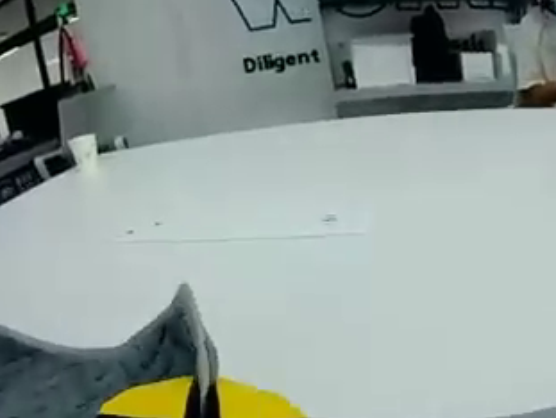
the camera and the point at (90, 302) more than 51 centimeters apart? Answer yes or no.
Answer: no
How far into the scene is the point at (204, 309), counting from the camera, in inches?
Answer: 9.3
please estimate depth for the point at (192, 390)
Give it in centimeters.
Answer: 9.8
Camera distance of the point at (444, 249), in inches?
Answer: 10.4
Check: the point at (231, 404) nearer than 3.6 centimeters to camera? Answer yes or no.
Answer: no
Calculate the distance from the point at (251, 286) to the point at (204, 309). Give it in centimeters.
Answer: 3.7
